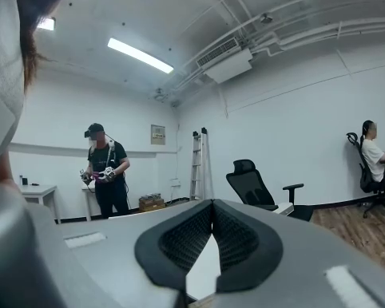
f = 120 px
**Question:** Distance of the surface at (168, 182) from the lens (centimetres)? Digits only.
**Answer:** 328.7

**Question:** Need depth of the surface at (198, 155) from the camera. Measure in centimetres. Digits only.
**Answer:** 287.4

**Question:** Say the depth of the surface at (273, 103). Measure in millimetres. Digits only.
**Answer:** 1714

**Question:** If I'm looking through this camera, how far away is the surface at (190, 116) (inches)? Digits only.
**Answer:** 128.1

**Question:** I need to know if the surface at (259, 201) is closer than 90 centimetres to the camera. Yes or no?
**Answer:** No

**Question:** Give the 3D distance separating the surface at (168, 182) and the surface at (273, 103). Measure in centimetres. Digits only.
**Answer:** 309.1

